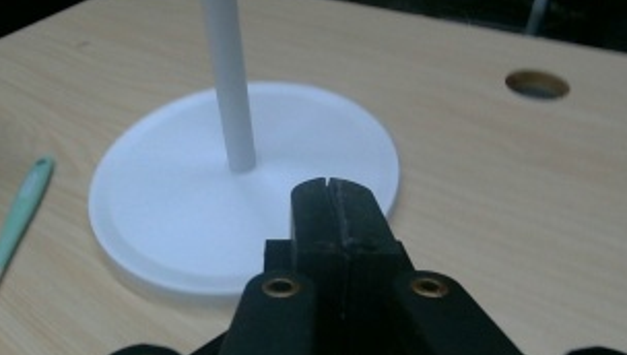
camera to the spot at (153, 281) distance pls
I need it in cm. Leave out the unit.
23.6

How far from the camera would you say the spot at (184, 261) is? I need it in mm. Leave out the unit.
248

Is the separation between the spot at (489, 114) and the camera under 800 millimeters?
yes

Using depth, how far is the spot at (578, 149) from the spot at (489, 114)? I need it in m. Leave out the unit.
0.066

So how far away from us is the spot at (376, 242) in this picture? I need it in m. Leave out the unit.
0.083

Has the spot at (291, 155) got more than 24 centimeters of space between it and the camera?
yes

